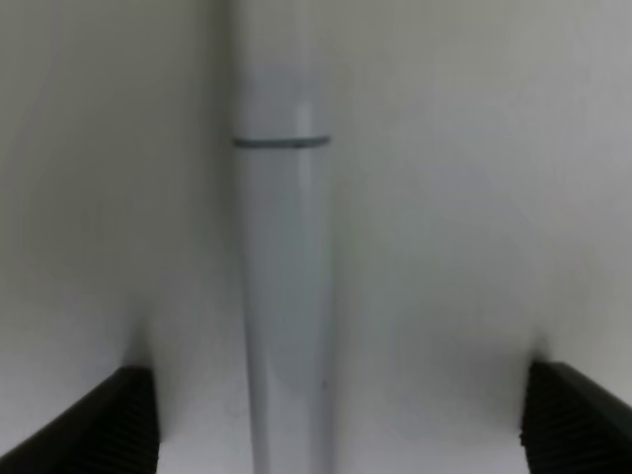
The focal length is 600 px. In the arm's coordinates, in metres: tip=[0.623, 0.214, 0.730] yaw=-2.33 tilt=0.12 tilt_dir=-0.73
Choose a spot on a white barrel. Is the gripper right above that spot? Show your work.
White barrel: pixel (287, 297)
Going straight down, the gripper lands at: (337, 386)
Error right in the picture ≈ -0.009 m
Error up in the picture ≈ 0.023 m
Picture right, in the arm's axes = (cos(yaw), sin(yaw)) = (cos(-2.33), sin(-2.33)) = (-0.688, -0.725)
Picture up, in the arm's axes = (-sin(yaw), cos(yaw)) = (0.725, -0.688)
Move = error right · picture right + error up · picture up = -0.009 · (-0.688, -0.725) + 0.023 · (0.725, -0.688) = (0.023, -0.009) m
Target = tip + move = (0.623, 0.214) + (0.023, -0.009) = (0.646, 0.205) m
Distance to move = √(0.023² + (-0.009)²) = 0.025 m
Lined up (within 0.02 m)? 0.025 ≥ 0.02, so no
